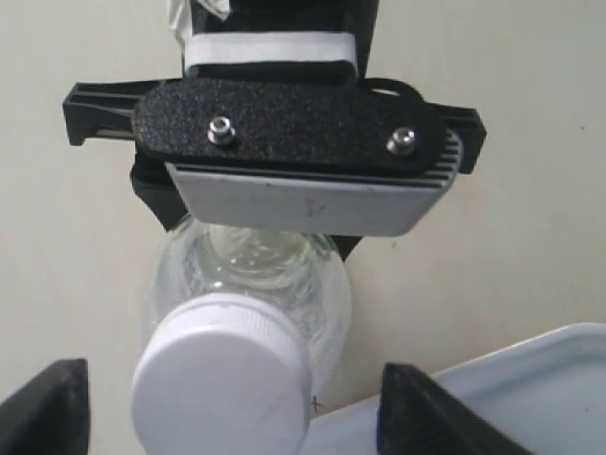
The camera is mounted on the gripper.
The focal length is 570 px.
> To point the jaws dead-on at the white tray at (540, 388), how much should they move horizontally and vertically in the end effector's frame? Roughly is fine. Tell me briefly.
It's 6 inches right and 4 inches down.
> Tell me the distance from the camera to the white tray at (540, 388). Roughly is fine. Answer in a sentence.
The white tray at (540, 388) appears at a camera distance of 12 inches.
